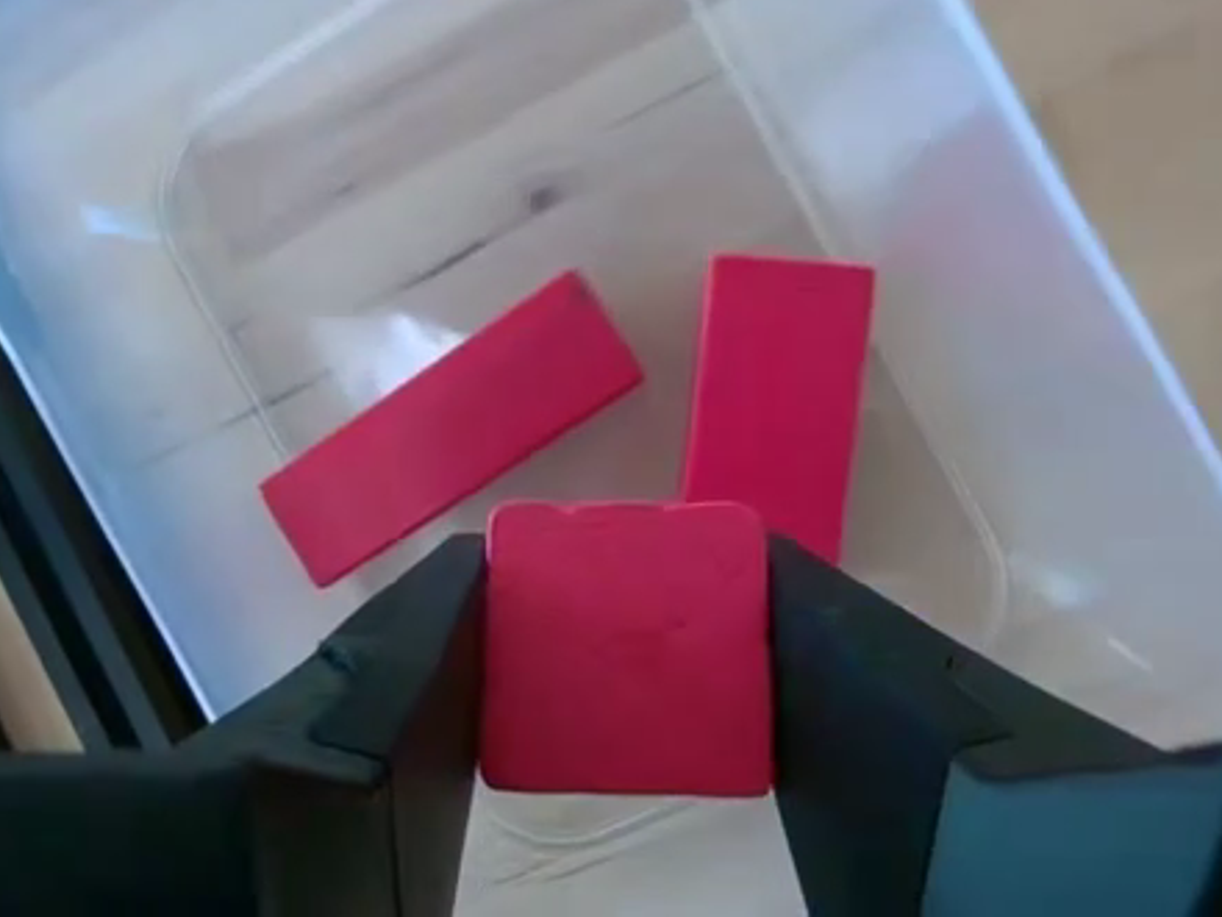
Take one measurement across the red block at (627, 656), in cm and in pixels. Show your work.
Real size ~ 2.9 cm
Endpoints: (627, 504), (627, 793)
Size in pixels = 793 - 504 = 289 px
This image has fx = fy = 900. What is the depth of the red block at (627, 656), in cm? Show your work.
Distance = focal length * real size / size in pixels = 900 * 2.9 / 289 = 9.0 cm
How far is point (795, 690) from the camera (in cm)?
8.5
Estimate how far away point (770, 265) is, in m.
0.158
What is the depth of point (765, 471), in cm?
16.1
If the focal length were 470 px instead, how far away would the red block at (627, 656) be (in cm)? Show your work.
Distance = focal length * real size / size in pixels = 470 * 2.9 / 289 = 4.7 cm
